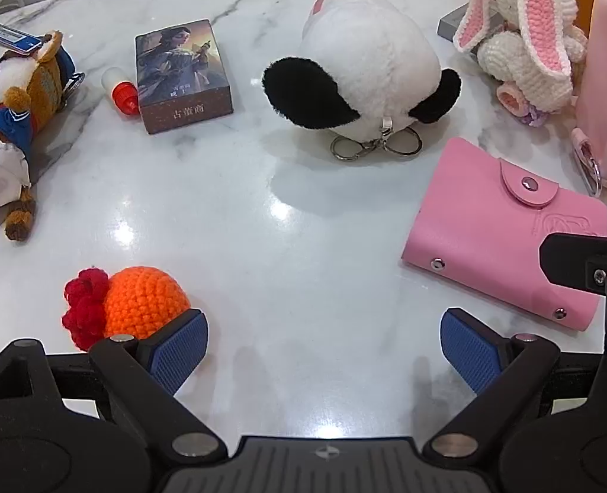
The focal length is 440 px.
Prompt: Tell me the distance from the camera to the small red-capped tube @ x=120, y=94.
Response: 10.2 in

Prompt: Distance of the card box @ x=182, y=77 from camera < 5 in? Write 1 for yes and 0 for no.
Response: 0

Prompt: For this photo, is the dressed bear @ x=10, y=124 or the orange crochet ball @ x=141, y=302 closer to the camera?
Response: the orange crochet ball

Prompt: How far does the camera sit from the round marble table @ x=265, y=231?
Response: 8.9 in

